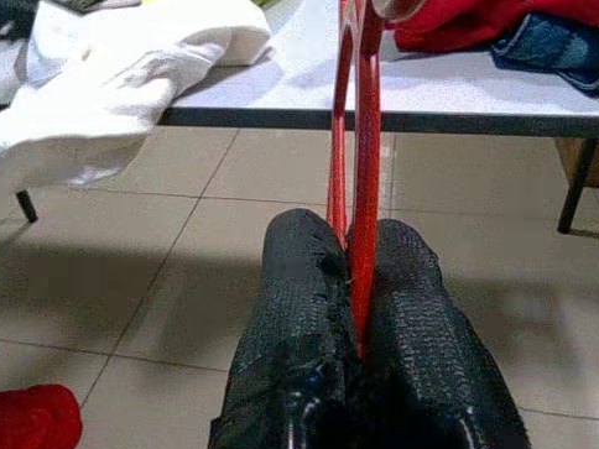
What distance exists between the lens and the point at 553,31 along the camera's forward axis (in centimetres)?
32.3

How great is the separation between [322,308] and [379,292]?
0.011 meters

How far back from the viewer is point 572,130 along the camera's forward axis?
0.996ft

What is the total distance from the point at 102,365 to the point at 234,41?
861 millimetres

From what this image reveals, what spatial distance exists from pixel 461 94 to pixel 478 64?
52mm

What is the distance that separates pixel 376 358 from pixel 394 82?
0.322 m

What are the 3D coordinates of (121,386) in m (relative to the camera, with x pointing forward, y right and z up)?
(0.987, -0.345, -0.314)

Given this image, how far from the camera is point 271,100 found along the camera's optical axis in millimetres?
345

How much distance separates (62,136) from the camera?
29.4cm

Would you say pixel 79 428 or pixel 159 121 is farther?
pixel 79 428

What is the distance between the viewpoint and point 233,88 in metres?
0.365

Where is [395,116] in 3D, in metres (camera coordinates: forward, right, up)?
(0.322, 0.063, 0.071)

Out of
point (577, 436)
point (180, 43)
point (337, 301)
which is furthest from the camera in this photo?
point (577, 436)

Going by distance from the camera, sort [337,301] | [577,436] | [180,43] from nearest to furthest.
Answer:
1. [337,301]
2. [180,43]
3. [577,436]

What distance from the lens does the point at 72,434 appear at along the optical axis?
0.905m

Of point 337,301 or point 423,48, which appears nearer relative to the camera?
point 337,301

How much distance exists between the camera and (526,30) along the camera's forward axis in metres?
0.327

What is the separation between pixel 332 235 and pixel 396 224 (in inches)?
0.43

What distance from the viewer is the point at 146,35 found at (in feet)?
1.104

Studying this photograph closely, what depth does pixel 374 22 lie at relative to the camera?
0.066 metres

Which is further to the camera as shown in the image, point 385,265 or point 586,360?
point 586,360

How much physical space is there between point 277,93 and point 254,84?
2.6 centimetres

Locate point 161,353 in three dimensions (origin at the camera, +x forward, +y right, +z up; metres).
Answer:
(1.035, -0.282, -0.263)
